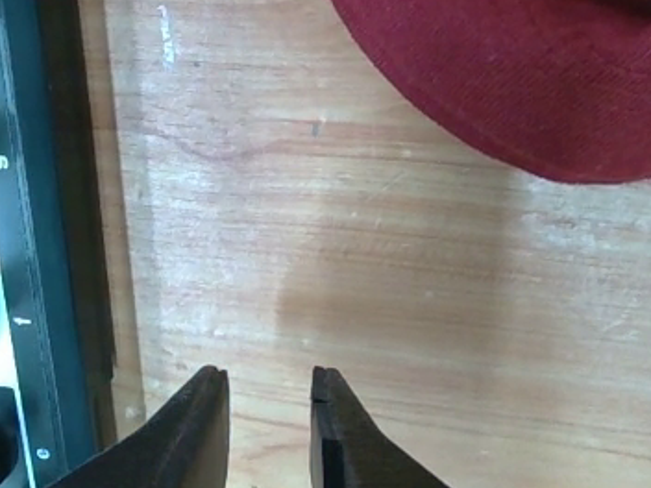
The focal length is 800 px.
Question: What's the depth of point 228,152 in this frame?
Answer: Its depth is about 157mm.

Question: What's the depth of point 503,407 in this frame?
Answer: Its depth is about 164mm.

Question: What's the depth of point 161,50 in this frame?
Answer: Its depth is about 153mm.

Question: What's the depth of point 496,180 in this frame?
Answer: Its depth is about 150mm.

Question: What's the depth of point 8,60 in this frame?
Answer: Its depth is about 142mm.

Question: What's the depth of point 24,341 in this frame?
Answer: Its depth is about 159mm.

